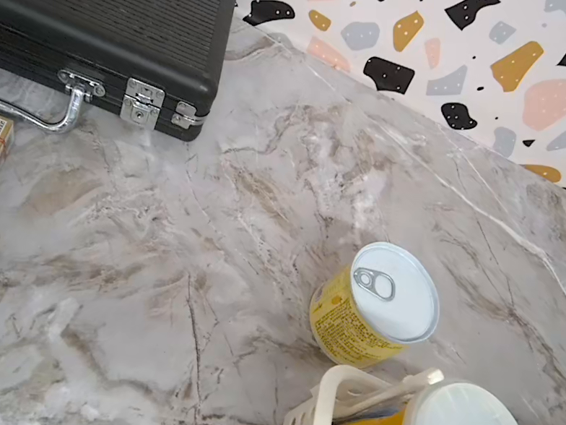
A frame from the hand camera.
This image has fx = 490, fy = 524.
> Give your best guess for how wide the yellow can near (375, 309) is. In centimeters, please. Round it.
Approximately 9 cm.
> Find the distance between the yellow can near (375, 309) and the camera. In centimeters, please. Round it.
Approximately 34 cm.
